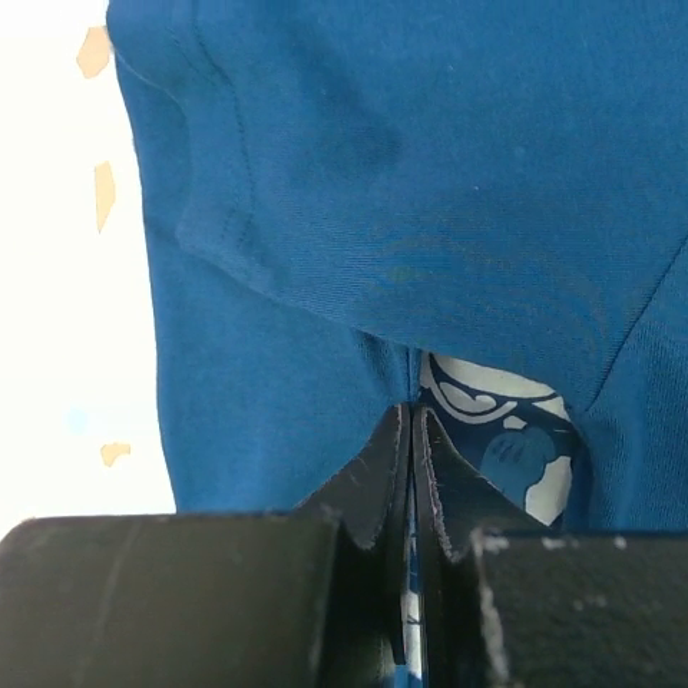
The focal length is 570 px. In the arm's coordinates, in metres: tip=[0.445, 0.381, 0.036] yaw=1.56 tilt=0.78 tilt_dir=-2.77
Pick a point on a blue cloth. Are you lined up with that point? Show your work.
Blue cloth: at (598, 199)
Where the gripper would land if lowered vertically: (433, 404)
Gap right in the picture ≈ 0.043 m
Gap up in the picture ≈ 0.056 m
Picture right, in the arm's axes = (cos(yaw), sin(yaw)) = (cos(1.56), sin(1.56)) = (0.011, 1.000)
Picture up, in the arm's axes = (-sin(yaw), cos(yaw)) = (-1.000, 0.011)
Move = gap right × picture right + gap up × picture up = 0.043 × (0.011, 1.000) + 0.056 × (-1.000, 0.011) = (-0.056, 0.044) m
Goal = tip + move = (0.445, 0.381) + (-0.056, 0.044) = (0.389, 0.425) m
Length of the move = √((-0.056)² + 0.044²) = 0.071 m
Lined up (within 0.02 m)? 0.071 ≥ 0.02, so no
